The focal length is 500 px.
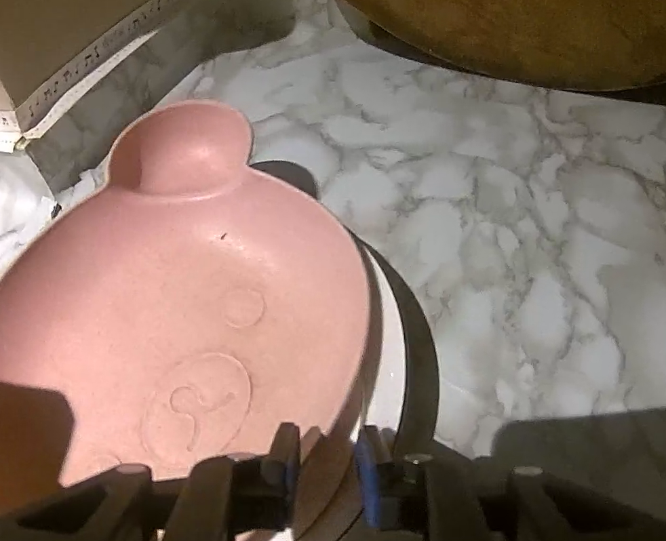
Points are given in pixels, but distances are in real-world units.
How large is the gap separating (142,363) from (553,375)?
181 millimetres

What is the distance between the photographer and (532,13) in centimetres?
29.1

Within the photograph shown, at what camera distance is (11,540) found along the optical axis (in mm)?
54

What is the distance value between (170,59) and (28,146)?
0.489 ft

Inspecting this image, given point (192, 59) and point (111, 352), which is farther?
point (192, 59)

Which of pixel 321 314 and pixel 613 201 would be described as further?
pixel 613 201

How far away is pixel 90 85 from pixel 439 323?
0.290 m

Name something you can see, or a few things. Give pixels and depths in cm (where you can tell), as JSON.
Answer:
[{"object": "white plate", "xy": [394, 333]}, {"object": "pink plate", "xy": [177, 331], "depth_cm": 20.5}]

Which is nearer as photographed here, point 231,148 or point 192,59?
point 231,148

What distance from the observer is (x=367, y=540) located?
6.17 inches

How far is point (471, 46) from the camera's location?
0.331 m

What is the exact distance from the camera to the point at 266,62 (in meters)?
0.399

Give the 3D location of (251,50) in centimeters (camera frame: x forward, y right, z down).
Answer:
(41.8, -7.2, -19.8)

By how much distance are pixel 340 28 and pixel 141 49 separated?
17.0 cm

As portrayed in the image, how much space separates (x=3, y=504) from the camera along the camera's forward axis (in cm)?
15.9

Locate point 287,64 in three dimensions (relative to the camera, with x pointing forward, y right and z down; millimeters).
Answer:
(393, -37, -172)

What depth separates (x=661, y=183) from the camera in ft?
0.894

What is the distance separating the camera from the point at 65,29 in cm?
29.5
